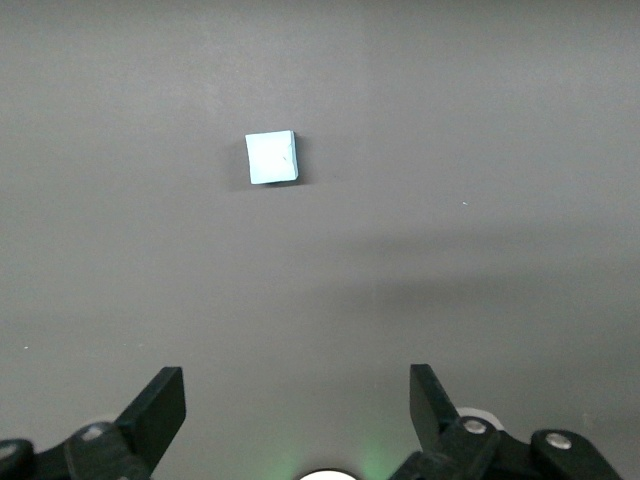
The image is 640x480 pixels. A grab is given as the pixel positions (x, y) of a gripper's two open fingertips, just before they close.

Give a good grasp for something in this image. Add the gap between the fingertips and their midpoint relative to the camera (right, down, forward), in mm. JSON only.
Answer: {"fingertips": [[246, 160], [303, 154]], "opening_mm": 79, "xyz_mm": [-66, -119, 528]}

